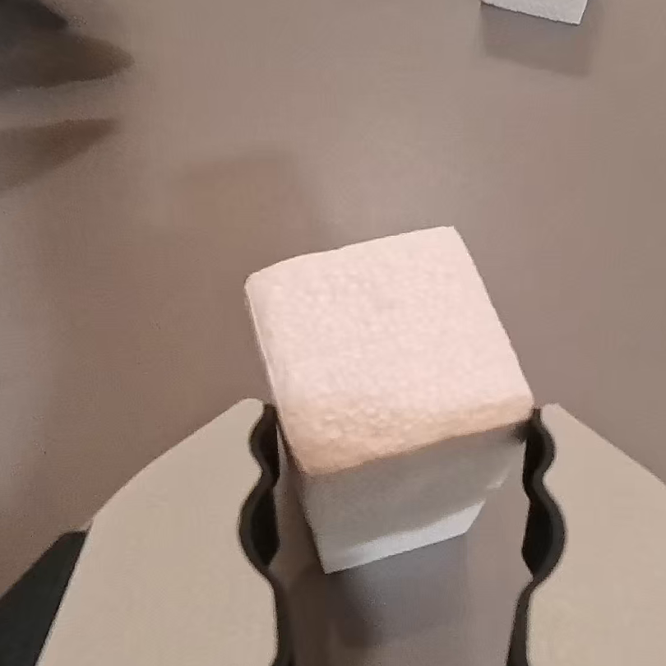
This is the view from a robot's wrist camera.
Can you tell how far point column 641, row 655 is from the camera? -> 6.7 centimetres
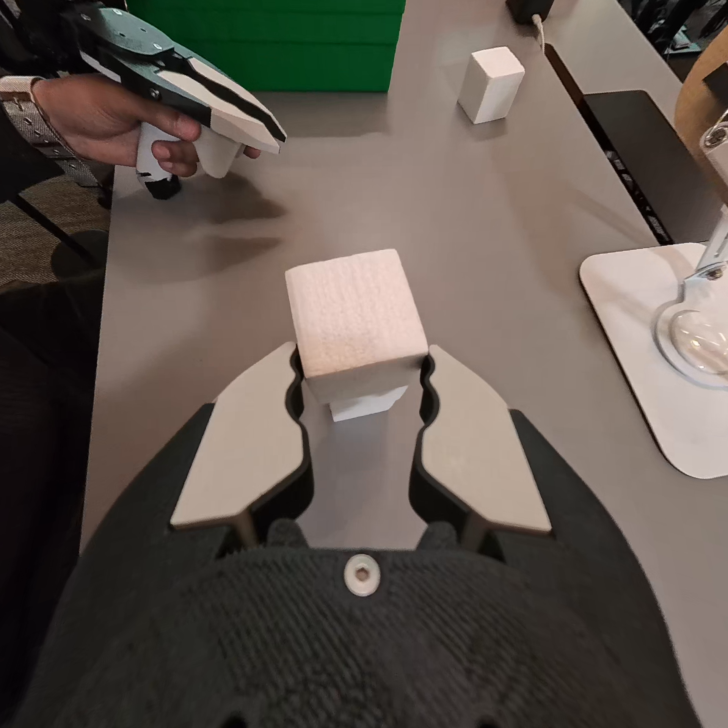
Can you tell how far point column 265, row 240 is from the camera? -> 31.8 centimetres
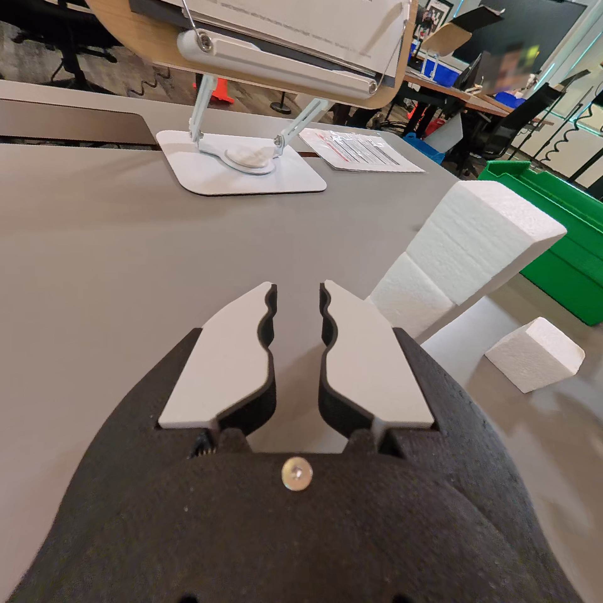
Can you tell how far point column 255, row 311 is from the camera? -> 10.2 centimetres
